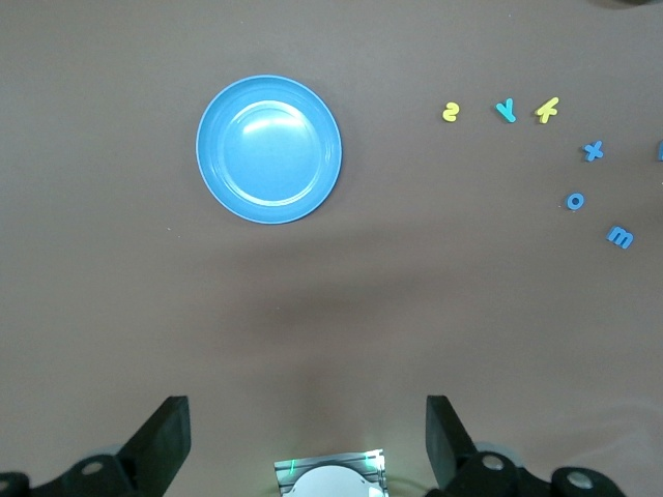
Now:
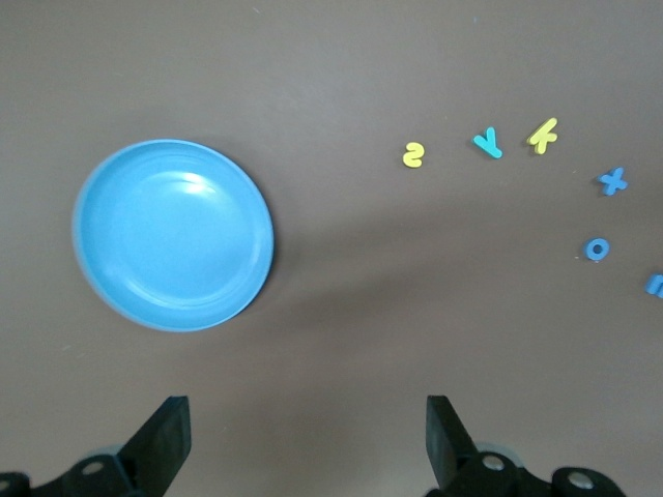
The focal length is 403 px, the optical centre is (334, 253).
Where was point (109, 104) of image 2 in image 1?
[231, 44]
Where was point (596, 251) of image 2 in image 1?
[574, 202]
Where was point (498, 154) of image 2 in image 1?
[513, 119]
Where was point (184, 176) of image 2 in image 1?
[280, 106]
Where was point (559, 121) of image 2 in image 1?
[560, 100]
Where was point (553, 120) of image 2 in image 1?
[556, 99]
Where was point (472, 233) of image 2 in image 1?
[485, 177]
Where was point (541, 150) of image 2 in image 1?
[544, 120]
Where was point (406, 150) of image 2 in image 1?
[446, 108]
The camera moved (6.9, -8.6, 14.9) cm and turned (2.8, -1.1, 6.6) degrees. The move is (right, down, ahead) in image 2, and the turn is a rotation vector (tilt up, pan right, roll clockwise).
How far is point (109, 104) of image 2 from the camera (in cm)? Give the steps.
Same point in image 1: (231, 44)
Lens distortion: small
With the camera's turn undone = (231, 44) rotated by (-2.8, 1.1, -6.6) degrees = (220, 82)
Shift in x = 220 - 109 = 111 px
Pixels from centre = 220 - 334 = -114 px
Depth = (focal length · move right - pixels from centre · move ahead) / shift = (403 · 6.9 - (-114) · 14.9) / 111 = (2780.7 - (-1698.6)) / 111 = 4479.3 / 111 = 40.4 cm
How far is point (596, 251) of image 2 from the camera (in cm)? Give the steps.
Same point in image 1: (574, 202)
Lens distortion: small
With the camera's turn undone = (574, 202) rotated by (-2.8, 1.1, -6.6) degrees = (577, 194)
Shift in y = 194 - 251 = -57 px
Pixels from centre = 194 - 253 = -59 px
Depth = (focal length · move down - pixels from centre · move ahead) / shift = (403 · (-8.6) - (-59) · 14.9) / (-57) = (-3465.8 - (-879.1)) / (-57) = -2586.7 / (-57) = 45.4 cm
